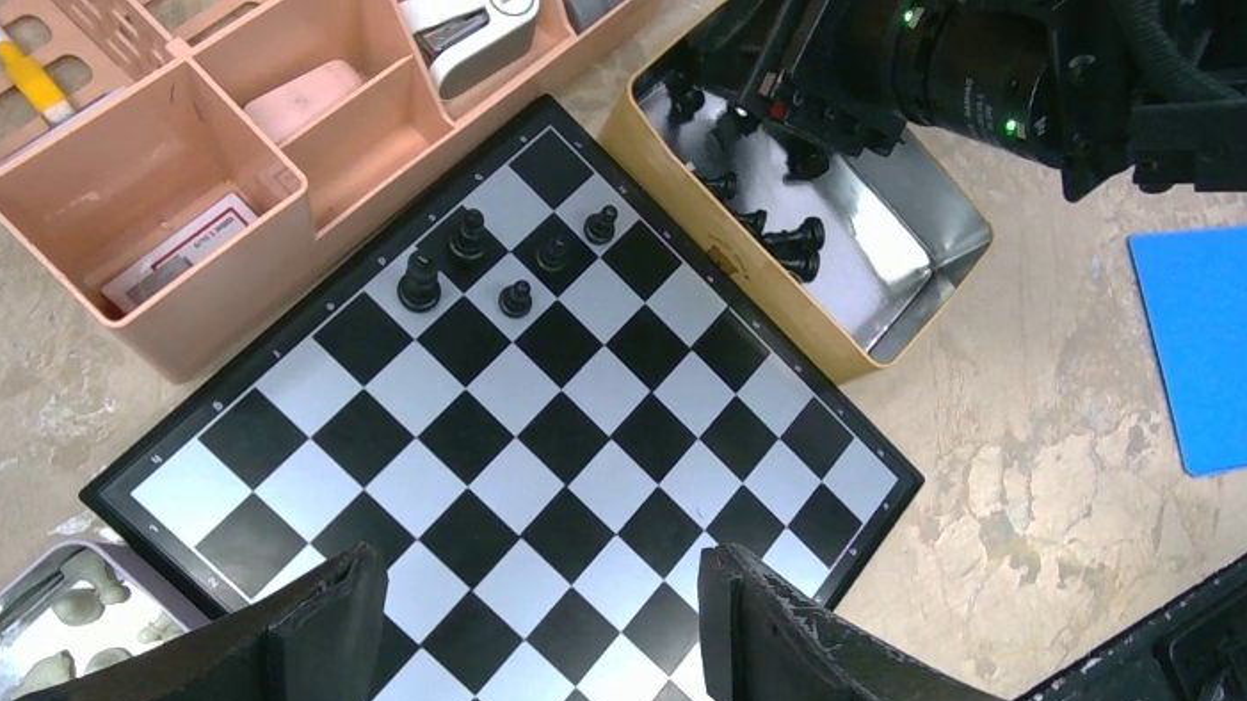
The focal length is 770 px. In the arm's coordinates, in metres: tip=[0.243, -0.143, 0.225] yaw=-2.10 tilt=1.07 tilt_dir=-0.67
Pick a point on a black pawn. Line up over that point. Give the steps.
Black pawn: at (420, 282)
Going straight down, the gripper lands at: (456, 582)
Gap right in the picture ≈ -0.023 m
Gap up in the picture ≈ 0.122 m
Picture right, in the arm's axes = (cos(yaw), sin(yaw)) = (cos(-2.10), sin(-2.10)) = (-0.505, -0.863)
Picture up, in the arm's axes = (-sin(yaw), cos(yaw)) = (0.863, -0.505)
Move = gap right × picture right + gap up × picture up = -0.023 × (-0.505, -0.863) + 0.122 × (0.863, -0.505) = (0.117, -0.042) m
Target = tip + move = (0.243, -0.143) + (0.117, -0.042) = (0.360, -0.185) m
Distance to move = √(0.117² + (-0.042)²) = 0.124 m
Already lined up (within 0.02 m)? 0.124 ≥ 0.02, so no
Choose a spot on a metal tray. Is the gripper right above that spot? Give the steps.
Metal tray: at (908, 228)
Going straight down, the gripper lands at: (456, 582)
Gap right in the picture ≈ 0.252 m
Gap up in the picture ≈ 0.205 m
Picture right, in the arm's axes = (cos(yaw), sin(yaw)) = (cos(-2.10), sin(-2.10)) = (-0.505, -0.863)
Picture up, in the arm's axes = (-sin(yaw), cos(yaw)) = (0.863, -0.505)
Move = gap right × picture right + gap up × picture up = 0.252 × (-0.505, -0.863) + 0.205 × (0.863, -0.505) = (0.050, -0.321) m
Target = tip + move = (0.243, -0.143) + (0.050, -0.321) = (0.293, -0.464) m
Distance to move = √(0.050² + (-0.321)²) = 0.325 m
Lined up (within 0.02 m)? 0.325 ≥ 0.02, so no
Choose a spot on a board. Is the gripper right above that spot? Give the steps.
Board: at (582, 438)
Going straight down, the gripper lands at: (456, 582)
Gap right in the picture ≈ 0.056 m
Gap up in the picture ≈ 0.067 m
Picture right, in the arm's axes = (cos(yaw), sin(yaw)) = (cos(-2.10), sin(-2.10)) = (-0.505, -0.863)
Picture up, in the arm's axes = (-sin(yaw), cos(yaw)) = (0.863, -0.505)
Move = gap right × picture right + gap up × picture up = 0.056 × (-0.505, -0.863) + 0.067 × (0.863, -0.505) = (0.030, -0.082) m
Target = tip + move = (0.243, -0.143) + (0.030, -0.082) = (0.273, -0.225) m
Distance to move = √(0.030² + (-0.082)²) = 0.087 m
Lined up (within 0.02 m)? 0.087 ≥ 0.02, so no
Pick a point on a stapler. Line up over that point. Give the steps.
Stapler: at (456, 43)
Going straight down, the gripper lands at: (456, 582)
Gap right in the picture ≈ -0.014 m
Gap up in the picture ≈ 0.233 m
Picture right, in the arm's axes = (cos(yaw), sin(yaw)) = (cos(-2.10), sin(-2.10)) = (-0.505, -0.863)
Picture up, in the arm's axes = (-sin(yaw), cos(yaw)) = (0.863, -0.505)
Move = gap right × picture right + gap up × picture up = -0.014 × (-0.505, -0.863) + 0.233 × (0.863, -0.505) = (0.208, -0.106) m
Target = tip + move = (0.243, -0.143) + (0.208, -0.106) = (0.451, -0.249) m
Distance to move = √(0.208² + (-0.106)²) = 0.233 m
Already lined up (within 0.02 m)? 0.233 ≥ 0.02, so no
